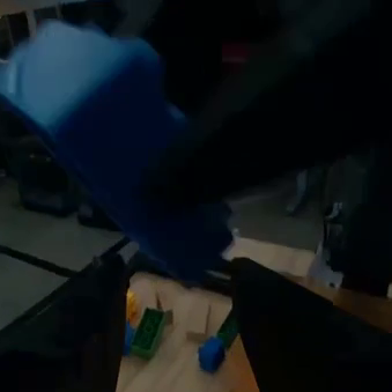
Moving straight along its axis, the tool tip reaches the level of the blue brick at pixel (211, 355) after 28.6 cm.
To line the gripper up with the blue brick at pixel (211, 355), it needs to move 6.5 cm to the right.
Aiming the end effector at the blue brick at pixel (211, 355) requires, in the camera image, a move down.
